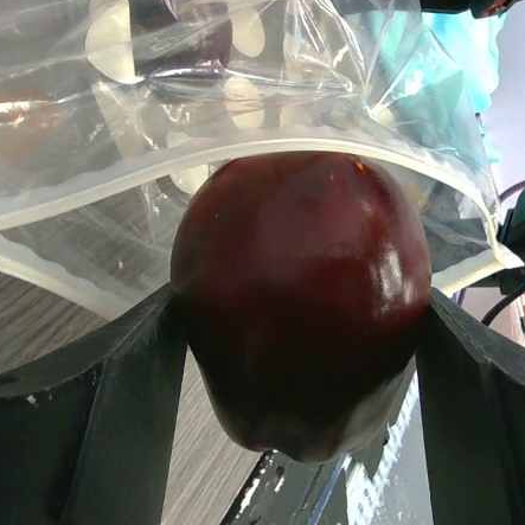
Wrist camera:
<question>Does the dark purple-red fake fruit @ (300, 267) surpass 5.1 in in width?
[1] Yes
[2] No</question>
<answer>[2] No</answer>
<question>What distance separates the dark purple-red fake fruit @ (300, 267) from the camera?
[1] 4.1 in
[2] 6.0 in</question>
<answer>[1] 4.1 in</answer>
